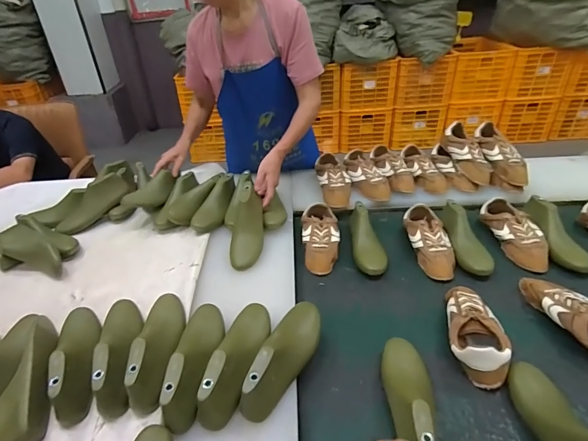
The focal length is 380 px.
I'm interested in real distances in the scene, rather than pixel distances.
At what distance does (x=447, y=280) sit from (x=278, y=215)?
46.2cm

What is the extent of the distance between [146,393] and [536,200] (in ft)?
3.492

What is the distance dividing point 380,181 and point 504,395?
2.225 ft

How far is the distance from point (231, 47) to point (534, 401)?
1.092m

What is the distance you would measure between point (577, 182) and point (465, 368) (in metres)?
0.875

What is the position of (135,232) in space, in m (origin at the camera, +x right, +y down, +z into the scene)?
(-0.491, 0.036, 1.121)

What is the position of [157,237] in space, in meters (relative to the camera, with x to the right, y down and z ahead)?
(-0.410, 0.050, 1.092)

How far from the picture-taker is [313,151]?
1367 mm

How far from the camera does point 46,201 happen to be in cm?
135.9

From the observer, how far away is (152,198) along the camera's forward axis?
3.744 ft

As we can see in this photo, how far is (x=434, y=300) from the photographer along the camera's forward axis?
90.2 centimetres

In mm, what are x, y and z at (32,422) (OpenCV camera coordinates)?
(-433, 335, 583)

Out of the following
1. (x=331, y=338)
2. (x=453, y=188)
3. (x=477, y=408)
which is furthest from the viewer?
(x=453, y=188)

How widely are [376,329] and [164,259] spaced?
1.867 ft

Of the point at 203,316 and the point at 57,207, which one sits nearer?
the point at 203,316

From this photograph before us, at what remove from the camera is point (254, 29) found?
1.079 meters

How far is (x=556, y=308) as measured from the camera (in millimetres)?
814

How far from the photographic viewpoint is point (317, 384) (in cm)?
73.5

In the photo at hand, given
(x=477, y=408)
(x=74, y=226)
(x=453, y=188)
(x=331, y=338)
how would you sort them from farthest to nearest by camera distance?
(x=453, y=188) > (x=74, y=226) > (x=331, y=338) > (x=477, y=408)

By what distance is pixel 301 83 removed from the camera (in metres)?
1.127

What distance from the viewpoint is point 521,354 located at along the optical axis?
791 mm

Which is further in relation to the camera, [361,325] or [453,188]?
[453,188]

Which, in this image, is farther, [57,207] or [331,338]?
[57,207]
